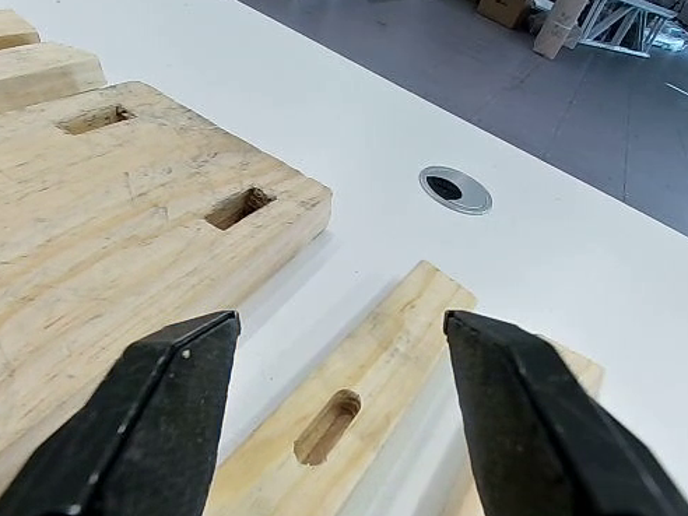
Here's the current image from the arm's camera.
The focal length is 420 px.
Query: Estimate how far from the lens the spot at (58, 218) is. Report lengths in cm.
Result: roughly 16.7cm
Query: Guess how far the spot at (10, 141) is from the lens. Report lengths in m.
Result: roughly 0.193m
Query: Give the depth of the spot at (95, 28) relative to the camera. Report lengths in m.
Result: roughly 0.355m
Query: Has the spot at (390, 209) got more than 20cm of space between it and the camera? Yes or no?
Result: yes
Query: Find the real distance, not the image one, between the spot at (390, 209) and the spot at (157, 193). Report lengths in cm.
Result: roughly 14.7cm
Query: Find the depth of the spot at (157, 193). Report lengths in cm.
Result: roughly 19.4cm
